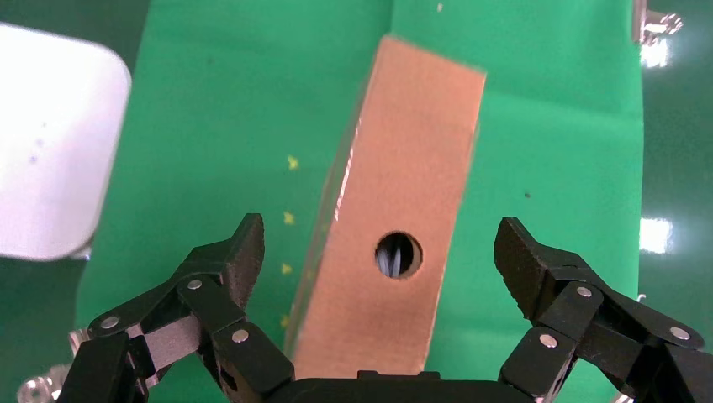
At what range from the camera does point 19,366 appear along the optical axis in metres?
0.365

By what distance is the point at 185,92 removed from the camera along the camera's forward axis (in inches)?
15.43

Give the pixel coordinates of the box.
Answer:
(404, 168)

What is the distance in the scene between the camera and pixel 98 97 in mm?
403

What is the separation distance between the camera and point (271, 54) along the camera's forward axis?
0.407m

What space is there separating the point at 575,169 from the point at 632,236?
10.2cm

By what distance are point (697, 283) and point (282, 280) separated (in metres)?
0.478

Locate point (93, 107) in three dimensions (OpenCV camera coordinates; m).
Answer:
(-0.293, -0.109, 0.401)

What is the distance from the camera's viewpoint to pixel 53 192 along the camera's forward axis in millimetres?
386

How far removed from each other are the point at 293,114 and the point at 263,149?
5.1 cm

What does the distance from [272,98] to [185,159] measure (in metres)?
0.113

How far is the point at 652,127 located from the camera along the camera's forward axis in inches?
17.53

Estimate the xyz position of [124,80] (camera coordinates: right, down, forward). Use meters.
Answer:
(-0.263, -0.141, 0.407)

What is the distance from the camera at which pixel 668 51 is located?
1.509 feet

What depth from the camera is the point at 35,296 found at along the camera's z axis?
0.375 metres
